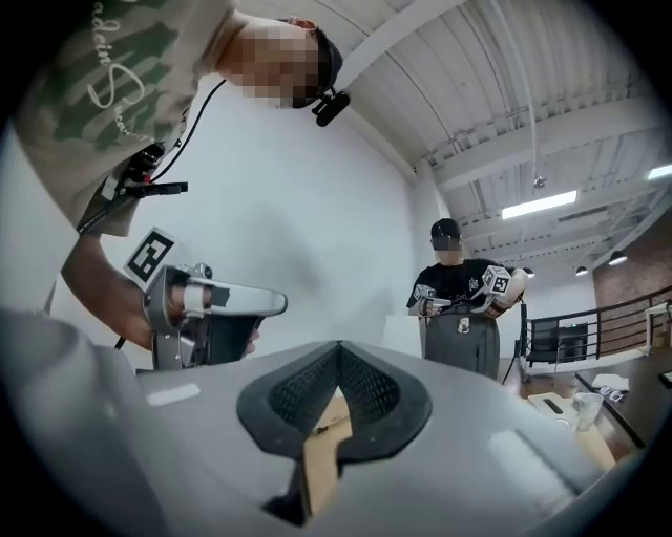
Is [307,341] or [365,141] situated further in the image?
[365,141]

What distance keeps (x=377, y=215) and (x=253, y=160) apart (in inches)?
32.65

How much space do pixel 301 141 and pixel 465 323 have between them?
1206mm

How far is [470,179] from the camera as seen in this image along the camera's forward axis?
55.94 inches

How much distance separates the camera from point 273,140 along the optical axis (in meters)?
0.638

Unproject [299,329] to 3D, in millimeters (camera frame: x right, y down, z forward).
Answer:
(-153, 255, 596)

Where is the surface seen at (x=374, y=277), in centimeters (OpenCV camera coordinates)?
(21.7, 6.9, 94.1)

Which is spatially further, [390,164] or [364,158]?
[390,164]

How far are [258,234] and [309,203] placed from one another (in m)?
0.292

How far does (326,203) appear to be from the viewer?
788 mm

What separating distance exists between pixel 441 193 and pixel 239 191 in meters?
2.158

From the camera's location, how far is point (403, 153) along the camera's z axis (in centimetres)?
166.5

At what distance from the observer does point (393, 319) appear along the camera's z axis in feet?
1.753

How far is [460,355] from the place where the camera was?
477 millimetres

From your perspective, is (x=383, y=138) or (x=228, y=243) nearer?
(x=228, y=243)

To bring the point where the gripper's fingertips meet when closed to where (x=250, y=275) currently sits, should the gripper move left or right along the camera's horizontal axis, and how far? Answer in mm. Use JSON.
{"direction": "left", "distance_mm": 301}

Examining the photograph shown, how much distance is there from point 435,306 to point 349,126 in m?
1.496

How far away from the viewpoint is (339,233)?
0.816 m

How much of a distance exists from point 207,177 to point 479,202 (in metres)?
3.531

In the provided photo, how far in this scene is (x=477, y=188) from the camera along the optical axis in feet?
6.192

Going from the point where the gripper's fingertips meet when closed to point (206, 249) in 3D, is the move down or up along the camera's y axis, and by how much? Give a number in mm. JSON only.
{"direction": "up", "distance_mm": 108}

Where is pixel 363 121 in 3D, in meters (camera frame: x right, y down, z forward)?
(0.212, -1.212, 1.043)

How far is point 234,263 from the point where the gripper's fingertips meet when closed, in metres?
0.514

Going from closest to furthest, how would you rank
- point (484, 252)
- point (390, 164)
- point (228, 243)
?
point (228, 243) → point (390, 164) → point (484, 252)

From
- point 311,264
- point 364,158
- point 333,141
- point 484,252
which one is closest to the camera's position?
point 311,264

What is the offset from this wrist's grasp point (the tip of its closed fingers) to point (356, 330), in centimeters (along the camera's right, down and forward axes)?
(10.0, 28.4, 67.7)

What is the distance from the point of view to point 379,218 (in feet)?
3.569
